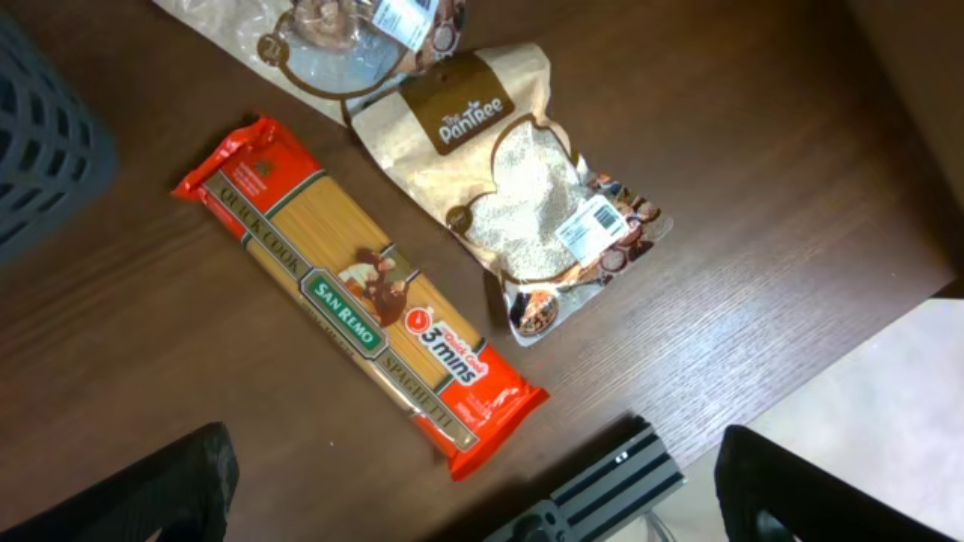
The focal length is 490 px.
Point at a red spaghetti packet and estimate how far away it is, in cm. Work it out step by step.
Position in the image: (262, 185)
Opposite edges: (217, 148), (505, 439)
Size in the image = sqrt((505 - 217)^2 + (439 - 148)^2) = 409 px
Physical size ≈ 31.1 cm
Depth = focal length * physical size / size in the image = 490 * 31.1 / 409 = 37.3 cm
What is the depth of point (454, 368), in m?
0.37
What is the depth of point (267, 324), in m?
0.39
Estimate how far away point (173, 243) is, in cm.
38.3
